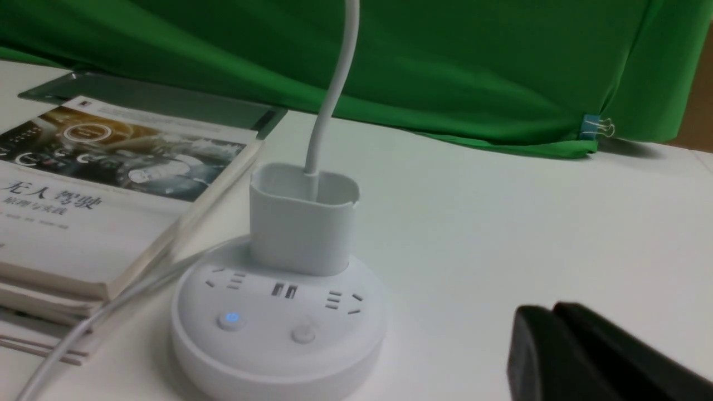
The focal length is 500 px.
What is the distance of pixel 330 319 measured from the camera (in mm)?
296

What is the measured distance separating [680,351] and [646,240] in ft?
0.453

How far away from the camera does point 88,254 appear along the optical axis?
316 mm

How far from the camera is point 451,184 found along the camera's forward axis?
20.10 inches

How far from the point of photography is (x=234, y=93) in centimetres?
60.3

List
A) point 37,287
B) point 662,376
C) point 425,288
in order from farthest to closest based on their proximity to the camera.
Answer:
1. point 425,288
2. point 37,287
3. point 662,376

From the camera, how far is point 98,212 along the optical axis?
35.3 cm

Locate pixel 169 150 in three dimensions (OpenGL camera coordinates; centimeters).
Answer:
(-16.0, 4.8, -43.4)

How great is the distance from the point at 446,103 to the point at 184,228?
1.119ft

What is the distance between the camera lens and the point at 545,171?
0.553m

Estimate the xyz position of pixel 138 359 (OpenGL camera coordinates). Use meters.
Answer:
(-0.129, -0.090, -0.299)

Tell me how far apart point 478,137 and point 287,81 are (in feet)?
0.771

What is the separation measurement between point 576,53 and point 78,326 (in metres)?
0.511

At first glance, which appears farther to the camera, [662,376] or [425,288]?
[425,288]

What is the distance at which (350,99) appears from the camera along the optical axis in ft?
1.966

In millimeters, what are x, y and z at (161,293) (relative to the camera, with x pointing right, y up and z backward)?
(-132, -59, -345)

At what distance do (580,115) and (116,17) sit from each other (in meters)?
0.537

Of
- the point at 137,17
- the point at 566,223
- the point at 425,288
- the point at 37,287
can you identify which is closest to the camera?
the point at 37,287

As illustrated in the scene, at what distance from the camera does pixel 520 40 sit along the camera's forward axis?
0.531m

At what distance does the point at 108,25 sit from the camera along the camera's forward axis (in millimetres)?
580

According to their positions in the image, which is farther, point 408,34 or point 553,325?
point 408,34

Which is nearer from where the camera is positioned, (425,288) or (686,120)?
(425,288)

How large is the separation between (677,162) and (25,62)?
2.595 ft
